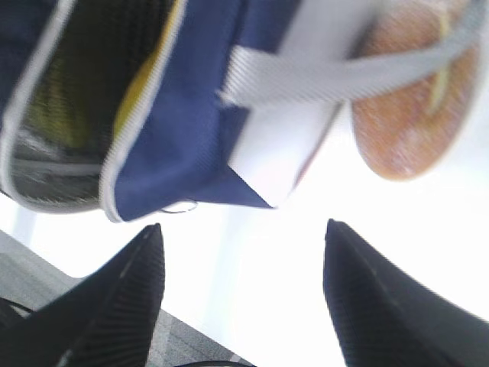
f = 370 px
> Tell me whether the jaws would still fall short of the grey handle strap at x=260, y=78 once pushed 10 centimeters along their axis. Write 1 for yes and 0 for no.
0
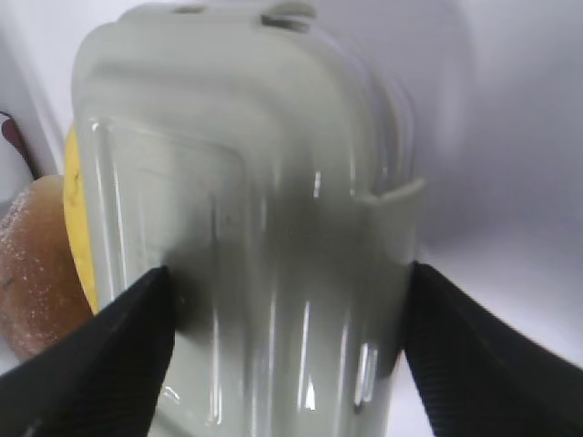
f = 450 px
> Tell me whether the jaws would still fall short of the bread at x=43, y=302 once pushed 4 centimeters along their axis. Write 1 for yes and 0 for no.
1
